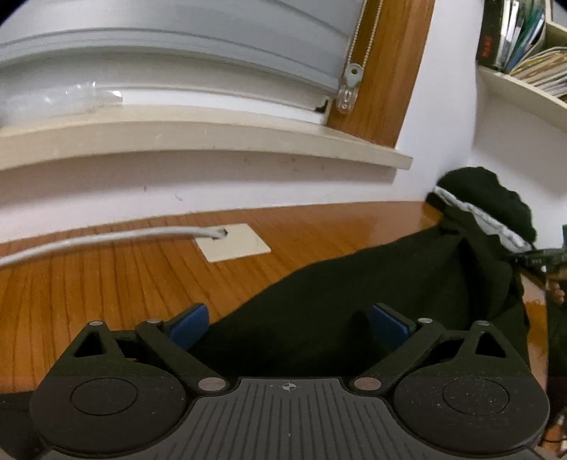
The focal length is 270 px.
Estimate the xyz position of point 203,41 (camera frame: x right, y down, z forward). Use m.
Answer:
(-0.103, -0.238, 0.237)

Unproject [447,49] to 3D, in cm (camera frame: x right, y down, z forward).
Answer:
(35.2, -43.3, 40.0)

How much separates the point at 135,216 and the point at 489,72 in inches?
35.85

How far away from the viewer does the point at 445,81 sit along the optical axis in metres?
0.458

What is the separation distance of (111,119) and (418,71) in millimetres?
461

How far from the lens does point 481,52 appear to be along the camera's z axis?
45.6 centimetres

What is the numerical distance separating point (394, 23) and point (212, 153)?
1.201 ft

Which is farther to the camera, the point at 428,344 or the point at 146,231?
the point at 146,231

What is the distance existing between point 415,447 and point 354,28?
50.8cm

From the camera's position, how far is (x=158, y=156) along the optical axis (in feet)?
0.753

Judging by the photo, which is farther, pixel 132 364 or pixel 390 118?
pixel 390 118

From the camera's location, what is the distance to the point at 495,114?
2.166ft

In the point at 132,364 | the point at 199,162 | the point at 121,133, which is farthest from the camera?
the point at 199,162

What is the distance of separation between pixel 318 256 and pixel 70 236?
25.8 centimetres

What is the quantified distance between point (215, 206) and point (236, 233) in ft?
0.173

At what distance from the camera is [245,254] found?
0.249 metres

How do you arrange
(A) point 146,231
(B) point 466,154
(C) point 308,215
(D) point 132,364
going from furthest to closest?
(B) point 466,154 > (C) point 308,215 > (A) point 146,231 > (D) point 132,364

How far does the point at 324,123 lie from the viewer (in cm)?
43.9

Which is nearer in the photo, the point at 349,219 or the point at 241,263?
the point at 241,263

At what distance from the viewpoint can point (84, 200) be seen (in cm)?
19.9

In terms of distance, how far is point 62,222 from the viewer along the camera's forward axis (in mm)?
191

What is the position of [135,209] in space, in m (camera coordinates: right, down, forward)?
(-0.160, -0.033, 0.242)

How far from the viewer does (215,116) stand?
0.239 meters
